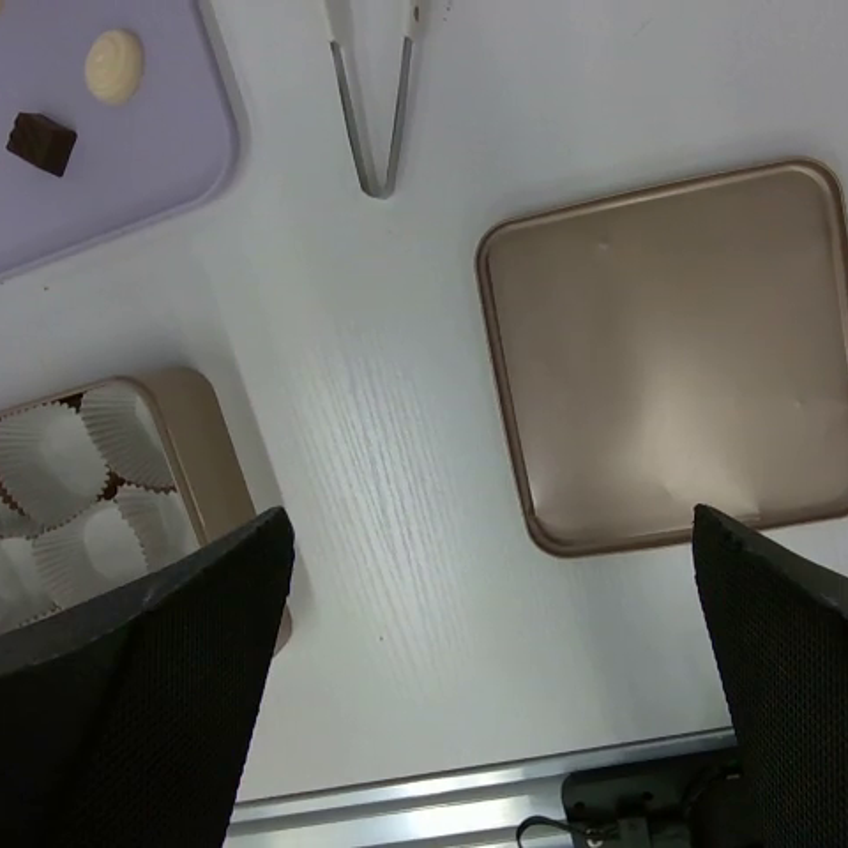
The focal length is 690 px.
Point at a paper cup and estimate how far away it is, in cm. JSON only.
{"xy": [117, 414], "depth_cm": 38.7}
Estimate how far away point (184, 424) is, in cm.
36.5
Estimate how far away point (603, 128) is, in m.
0.352
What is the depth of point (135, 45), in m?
0.371
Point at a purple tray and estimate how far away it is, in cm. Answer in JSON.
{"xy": [152, 158], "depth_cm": 38.2}
